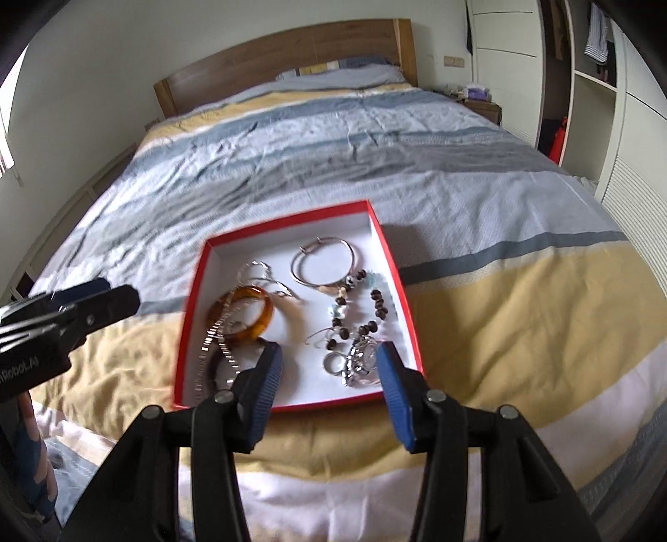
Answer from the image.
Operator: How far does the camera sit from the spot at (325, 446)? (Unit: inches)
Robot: 6.3 in
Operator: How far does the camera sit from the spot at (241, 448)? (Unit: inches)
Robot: 2.4 in
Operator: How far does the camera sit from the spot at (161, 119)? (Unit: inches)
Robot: 56.2 in
